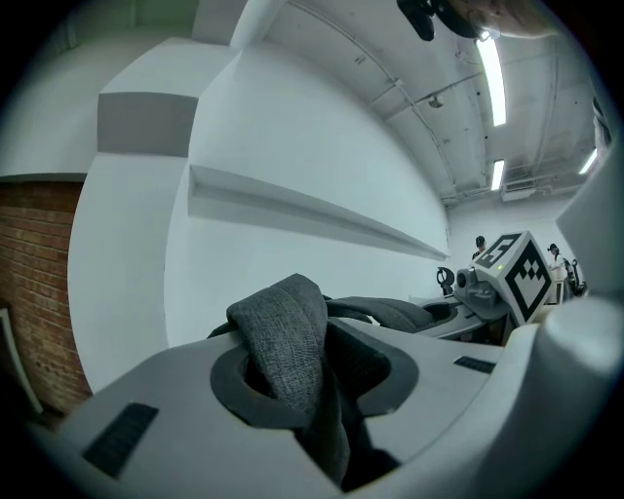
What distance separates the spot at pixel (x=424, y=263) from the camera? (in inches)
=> Roughly 80.5 in
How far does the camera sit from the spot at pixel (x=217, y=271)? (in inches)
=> Roughly 22.3 in
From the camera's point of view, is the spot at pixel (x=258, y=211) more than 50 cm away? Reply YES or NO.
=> YES
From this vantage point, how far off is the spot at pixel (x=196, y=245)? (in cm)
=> Roughly 52.3 cm
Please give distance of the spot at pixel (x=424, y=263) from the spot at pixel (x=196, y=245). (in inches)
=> Roughly 108.9 in
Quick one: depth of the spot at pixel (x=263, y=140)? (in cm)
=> Roughly 57.7 cm
